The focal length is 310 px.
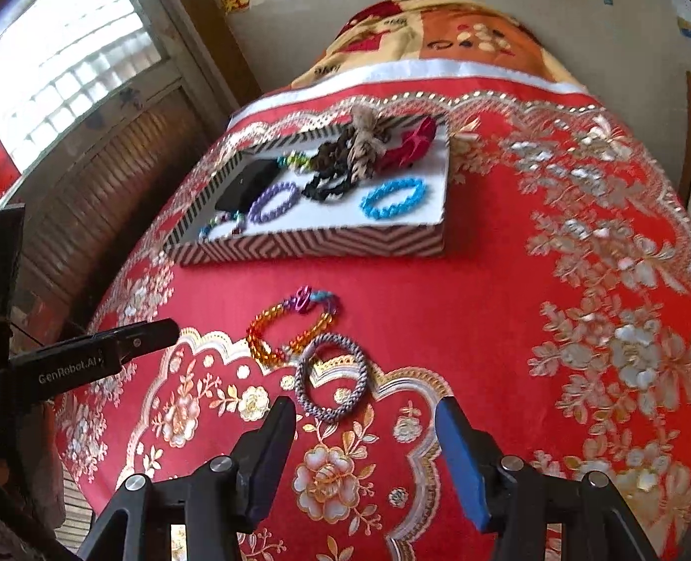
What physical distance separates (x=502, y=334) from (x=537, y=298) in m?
0.042

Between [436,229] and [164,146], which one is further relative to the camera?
[164,146]

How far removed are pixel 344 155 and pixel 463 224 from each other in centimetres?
18.1

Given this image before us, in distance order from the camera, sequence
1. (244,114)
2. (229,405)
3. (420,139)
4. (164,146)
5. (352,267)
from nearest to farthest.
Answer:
(229,405)
(352,267)
(420,139)
(244,114)
(164,146)

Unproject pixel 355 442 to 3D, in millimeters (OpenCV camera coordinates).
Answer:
(6, 101, 173)

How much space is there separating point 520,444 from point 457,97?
18.09 inches

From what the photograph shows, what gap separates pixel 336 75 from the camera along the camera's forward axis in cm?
49.8

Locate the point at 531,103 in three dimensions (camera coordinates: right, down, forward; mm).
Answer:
(266, -279, 342)

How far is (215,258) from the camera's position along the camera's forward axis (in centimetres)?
33.1

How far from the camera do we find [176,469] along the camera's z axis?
19.4 centimetres

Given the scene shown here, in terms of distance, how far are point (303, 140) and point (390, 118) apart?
13.7 centimetres

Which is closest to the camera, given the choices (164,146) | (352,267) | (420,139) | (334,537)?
(334,537)

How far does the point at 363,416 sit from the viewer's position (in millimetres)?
182

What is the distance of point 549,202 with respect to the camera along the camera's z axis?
24.8 centimetres

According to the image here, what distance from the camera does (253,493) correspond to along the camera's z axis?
62mm

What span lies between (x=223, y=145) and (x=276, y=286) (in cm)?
47.1

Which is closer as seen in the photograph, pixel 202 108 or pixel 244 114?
pixel 244 114

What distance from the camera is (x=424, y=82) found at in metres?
0.415

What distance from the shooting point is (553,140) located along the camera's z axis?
0.309 m

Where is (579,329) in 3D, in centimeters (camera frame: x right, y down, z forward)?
(16.3, 2.8, 16.7)

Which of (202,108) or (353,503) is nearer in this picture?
(353,503)

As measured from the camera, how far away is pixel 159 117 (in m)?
0.608
